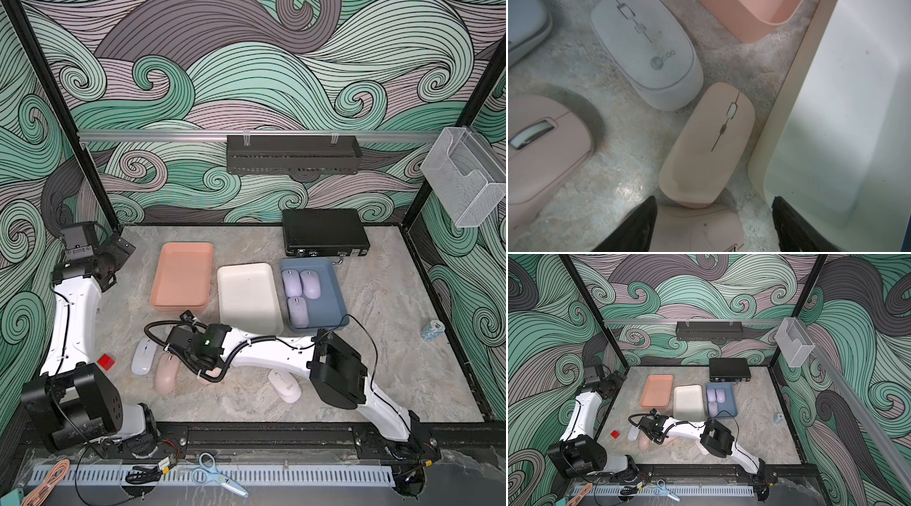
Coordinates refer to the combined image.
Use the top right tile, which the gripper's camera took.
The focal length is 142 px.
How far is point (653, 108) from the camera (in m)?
0.129
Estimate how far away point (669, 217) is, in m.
0.112
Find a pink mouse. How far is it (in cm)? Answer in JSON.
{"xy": [697, 229], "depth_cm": 11.2}
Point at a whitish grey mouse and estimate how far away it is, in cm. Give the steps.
Pixel: (650, 54)
Edge pixels: (619, 69), (680, 25)
Size in the image = sqrt((680 - 619)**2 + (69 - 25)**2) = 75 px
Physical size ~ 5.5 cm
Distance = focal length * physical size / size in the image = 142 * 5.5 / 75 = 10.4 cm
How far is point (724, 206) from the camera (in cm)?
13.6
